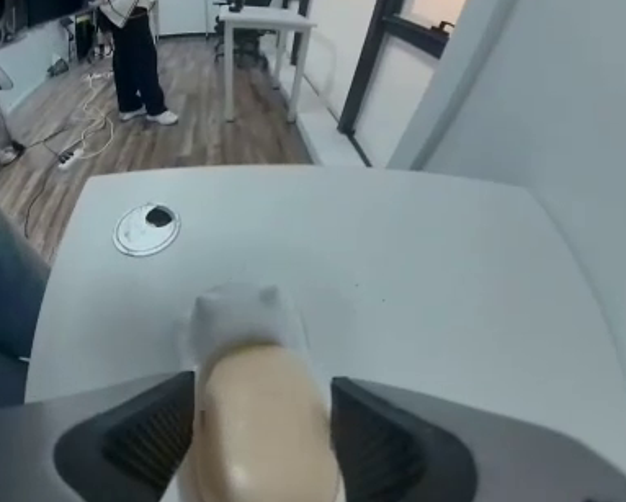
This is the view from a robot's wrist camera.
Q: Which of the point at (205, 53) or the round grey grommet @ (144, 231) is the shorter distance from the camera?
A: round grey grommet @ (144, 231)
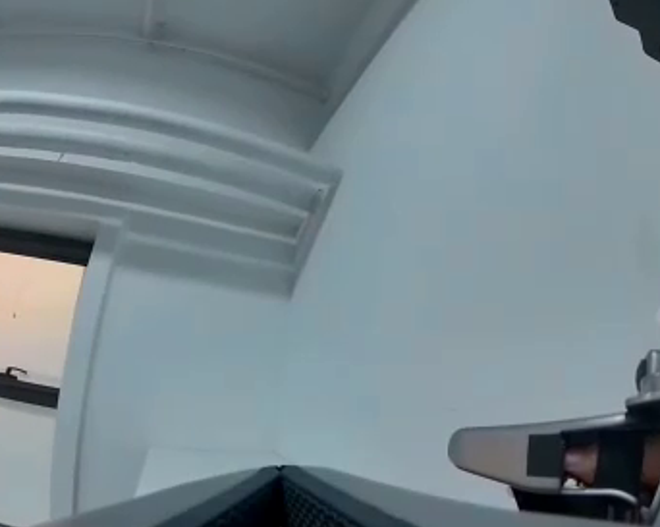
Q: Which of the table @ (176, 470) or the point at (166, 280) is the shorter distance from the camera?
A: table @ (176, 470)
